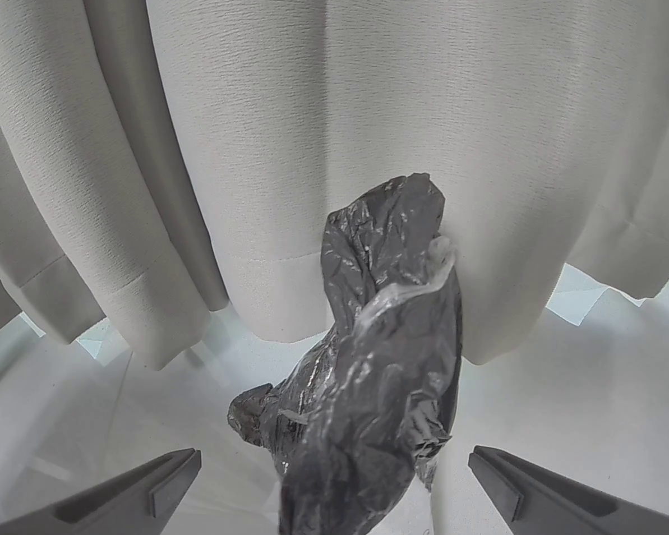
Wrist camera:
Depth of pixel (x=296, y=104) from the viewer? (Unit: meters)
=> About 0.119 meters
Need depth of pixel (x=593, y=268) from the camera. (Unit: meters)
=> About 0.248 meters
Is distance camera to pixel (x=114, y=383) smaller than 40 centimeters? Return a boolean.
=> True
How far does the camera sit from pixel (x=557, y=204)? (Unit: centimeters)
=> About 11.9 centimeters
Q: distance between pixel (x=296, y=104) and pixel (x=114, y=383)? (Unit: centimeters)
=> About 27.7 centimeters
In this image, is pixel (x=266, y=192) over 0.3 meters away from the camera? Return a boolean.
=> False
